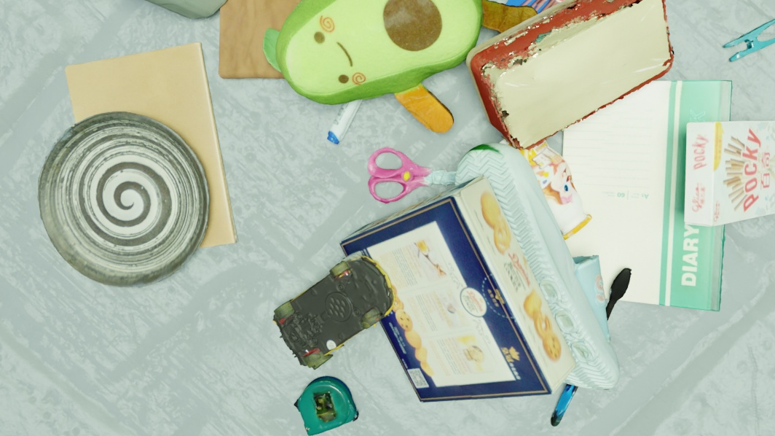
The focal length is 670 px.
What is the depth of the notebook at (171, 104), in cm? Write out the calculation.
Opposite edges: (167, 47), (204, 247)
Physical size ≈ 20.8 cm
Size in the image = √((204 - 167)² + (247 - 47)²) = 203 px
Depth = focal length · physical size / size in the image = 670 · 20.8 / 203 = 68.7 cm
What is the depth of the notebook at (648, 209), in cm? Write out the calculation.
Opposite edges: (654, 81), (654, 305)
Physical size ≈ 21.0 cm
Size in the image = 305 - 81 = 224 px
Depth = focal length · physical size / size in the image = 670 · 21.0 / 224 = 62.8 cm
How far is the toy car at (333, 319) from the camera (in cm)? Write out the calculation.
Opposite edges: (286, 345), (385, 274)
Physical size ≈ 11.7 cm
Size in the image = √((385 - 286)² + (345 - 274)²) = 122 px
Depth = focal length · physical size / size in the image = 670 · 11.7 / 122 = 64.3 cm
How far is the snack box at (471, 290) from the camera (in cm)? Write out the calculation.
Opposite edges: (450, 190), (549, 394)
Physical size ≈ 20.4 cm
Size in the image = √((549 - 450)² + (394 - 190)²) = 227 px
Depth = focal length · physical size / size in the image = 670 · 20.4 / 227 = 60.2 cm
